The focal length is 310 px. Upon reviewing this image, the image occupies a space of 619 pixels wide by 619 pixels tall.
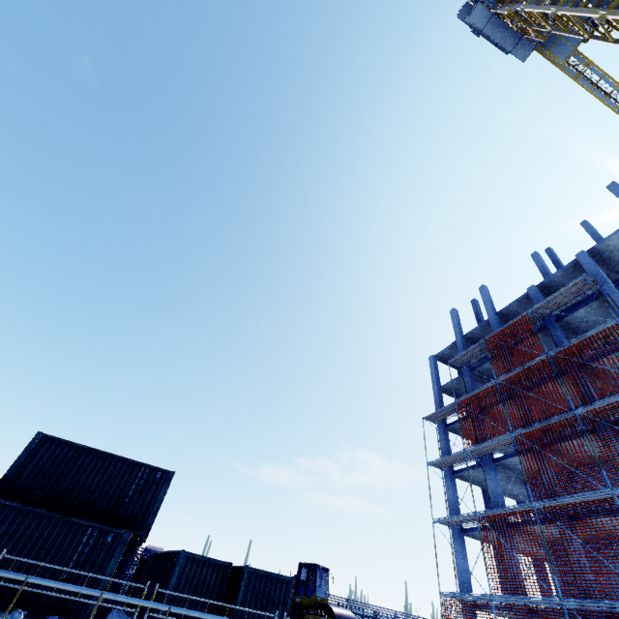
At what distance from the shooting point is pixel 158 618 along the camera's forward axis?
39.8 feet

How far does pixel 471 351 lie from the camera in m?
26.9

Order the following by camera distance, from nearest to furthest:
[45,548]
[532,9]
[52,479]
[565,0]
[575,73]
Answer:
[45,548] → [52,479] → [565,0] → [532,9] → [575,73]

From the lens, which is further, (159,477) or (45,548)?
(159,477)

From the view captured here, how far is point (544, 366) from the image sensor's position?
19953 mm

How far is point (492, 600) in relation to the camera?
17078 millimetres

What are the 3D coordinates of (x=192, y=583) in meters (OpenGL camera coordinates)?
(-4.98, -11.72, -13.23)

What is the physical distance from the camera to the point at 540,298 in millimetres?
24578

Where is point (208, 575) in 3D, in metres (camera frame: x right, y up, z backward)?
(-4.45, -11.74, -13.64)

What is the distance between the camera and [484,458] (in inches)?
915

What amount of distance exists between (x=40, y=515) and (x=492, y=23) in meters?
39.0

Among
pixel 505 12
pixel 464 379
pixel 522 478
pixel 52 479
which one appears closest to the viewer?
pixel 52 479

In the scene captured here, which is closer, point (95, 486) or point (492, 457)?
point (95, 486)

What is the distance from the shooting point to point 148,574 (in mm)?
15930

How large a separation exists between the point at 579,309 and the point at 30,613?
104 ft

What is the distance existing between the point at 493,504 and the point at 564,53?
1370 inches

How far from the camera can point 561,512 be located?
15.9m

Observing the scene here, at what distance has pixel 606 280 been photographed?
2055 cm

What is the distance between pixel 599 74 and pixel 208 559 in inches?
2147

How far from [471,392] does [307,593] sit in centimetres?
1746

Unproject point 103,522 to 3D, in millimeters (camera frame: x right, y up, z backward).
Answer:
(-8399, -8716, -12648)

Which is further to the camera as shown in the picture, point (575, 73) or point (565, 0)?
point (575, 73)

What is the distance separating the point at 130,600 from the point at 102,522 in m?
13.4
